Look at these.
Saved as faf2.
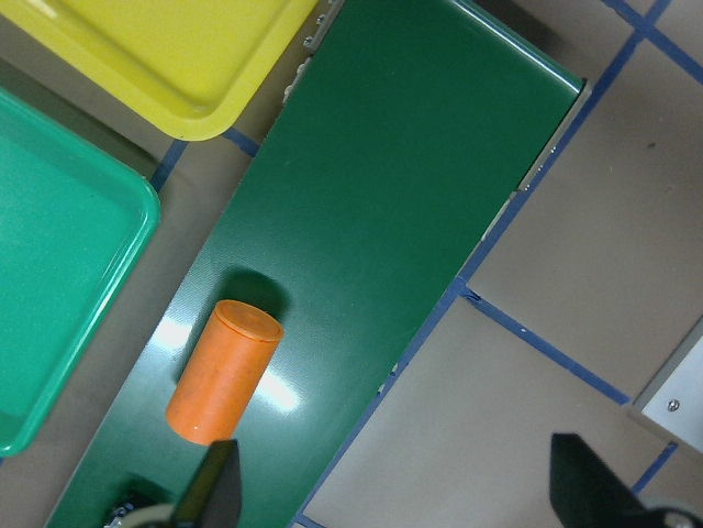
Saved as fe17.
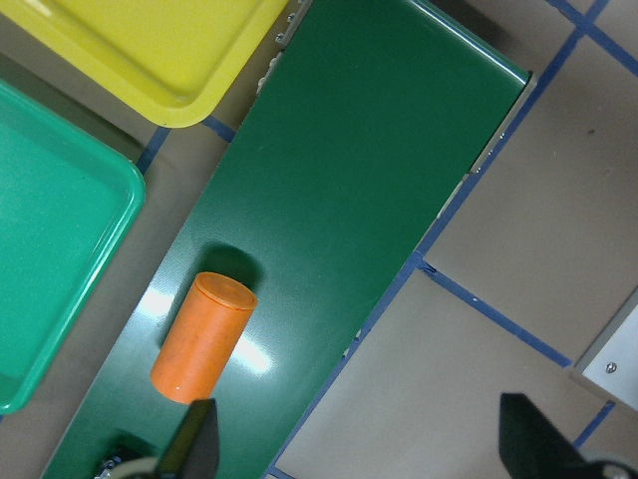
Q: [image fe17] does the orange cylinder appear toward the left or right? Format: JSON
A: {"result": "left"}
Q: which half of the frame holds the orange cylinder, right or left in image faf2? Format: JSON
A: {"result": "left"}
